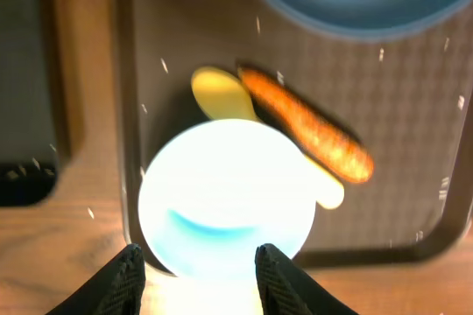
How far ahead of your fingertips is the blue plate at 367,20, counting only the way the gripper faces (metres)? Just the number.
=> 0.160
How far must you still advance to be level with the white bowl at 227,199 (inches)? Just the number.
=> 5.1
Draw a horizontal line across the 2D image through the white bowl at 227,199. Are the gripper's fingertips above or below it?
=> below
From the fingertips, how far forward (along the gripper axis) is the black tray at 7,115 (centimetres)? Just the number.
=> 13.1
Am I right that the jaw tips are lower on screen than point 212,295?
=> no
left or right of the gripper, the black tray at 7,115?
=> left
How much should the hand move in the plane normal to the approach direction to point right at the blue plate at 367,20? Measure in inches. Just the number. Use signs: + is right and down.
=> (+4.9, -2.8)
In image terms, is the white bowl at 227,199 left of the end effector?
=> no
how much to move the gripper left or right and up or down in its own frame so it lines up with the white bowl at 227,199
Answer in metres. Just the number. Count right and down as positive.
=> (+0.026, +0.064)
